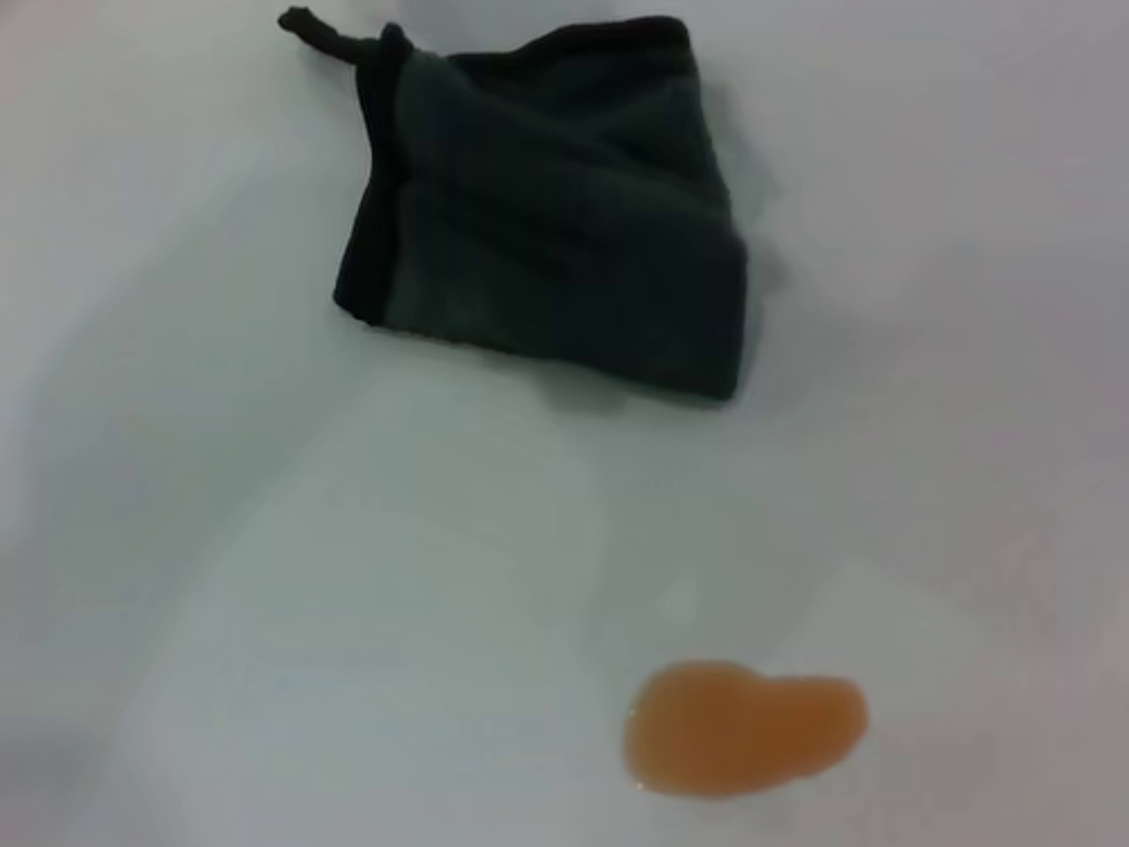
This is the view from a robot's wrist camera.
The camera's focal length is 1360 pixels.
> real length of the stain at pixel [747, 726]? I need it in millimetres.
50mm
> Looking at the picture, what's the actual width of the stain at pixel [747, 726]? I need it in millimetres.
28mm
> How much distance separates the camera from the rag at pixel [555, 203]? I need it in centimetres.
33.5cm
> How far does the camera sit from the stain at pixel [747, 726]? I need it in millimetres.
292mm
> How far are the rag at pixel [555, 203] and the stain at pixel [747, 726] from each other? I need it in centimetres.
13.5cm
